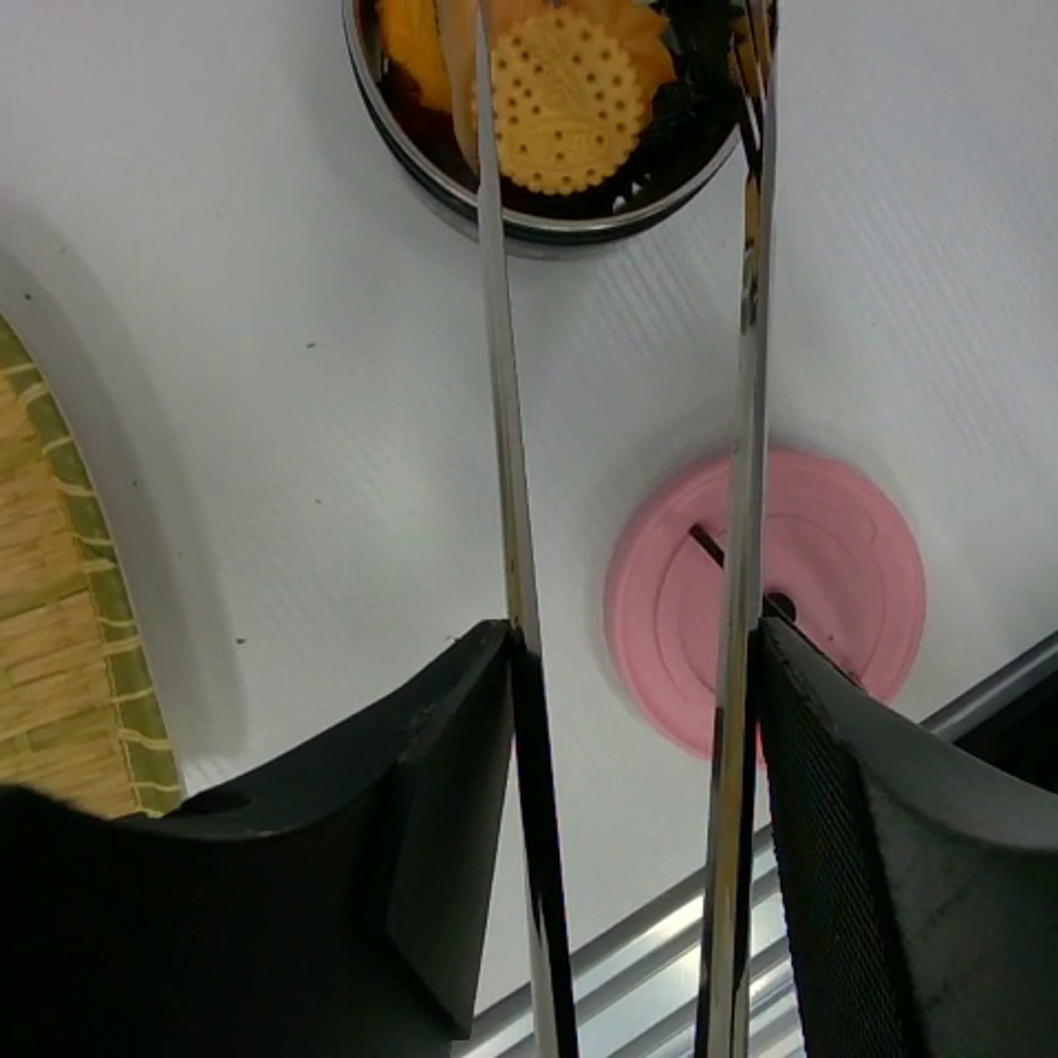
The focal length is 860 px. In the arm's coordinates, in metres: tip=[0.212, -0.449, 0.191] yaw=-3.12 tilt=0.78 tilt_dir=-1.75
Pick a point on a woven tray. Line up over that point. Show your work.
Woven tray: pixel (27, 671)
Where the gripper would land: (542, 531)
Gap right in the image ≈ -0.171 m
Gap up in the image ≈ -0.040 m
Image right, in the arm's axes = (cos(yaw), sin(yaw)) = (cos(-3.12), sin(-3.12)) = (-1.000, -0.022)
Image up, in the arm's axes = (-sin(yaw), cos(yaw)) = (0.022, -1.000)
Move = gap right × image right + gap up × image up = -0.171 × (-1.000, -0.022) + (-0.040) × (0.022, -1.000) = (0.170, 0.044) m
New position = tip + move = (0.212, -0.449) + (0.170, 0.044) = (0.382, -0.405) m
Distance to move = √(0.170² + 0.044²) = 0.176 m
Lined up already (within 0.02 m)? 0.176 ≥ 0.02, so no
